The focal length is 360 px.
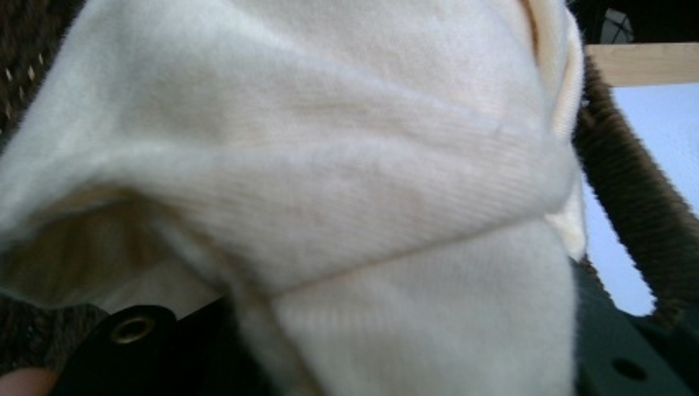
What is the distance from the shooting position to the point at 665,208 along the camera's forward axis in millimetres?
142

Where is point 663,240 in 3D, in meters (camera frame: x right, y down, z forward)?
(0.125, 0.017, 0.142)

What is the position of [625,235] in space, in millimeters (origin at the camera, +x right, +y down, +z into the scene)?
(121, 16, 156)

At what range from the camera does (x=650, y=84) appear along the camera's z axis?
1.311 ft

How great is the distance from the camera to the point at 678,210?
139 millimetres

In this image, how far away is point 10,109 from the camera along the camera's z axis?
0.500 feet

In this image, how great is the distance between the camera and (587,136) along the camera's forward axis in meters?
0.169

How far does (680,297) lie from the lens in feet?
0.445

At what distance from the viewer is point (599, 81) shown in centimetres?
16.8

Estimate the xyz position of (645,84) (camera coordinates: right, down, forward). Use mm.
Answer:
(332, -127, 398)

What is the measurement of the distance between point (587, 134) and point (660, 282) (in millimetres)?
71

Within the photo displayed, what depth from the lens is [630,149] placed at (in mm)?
154

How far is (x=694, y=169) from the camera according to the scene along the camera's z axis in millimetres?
328
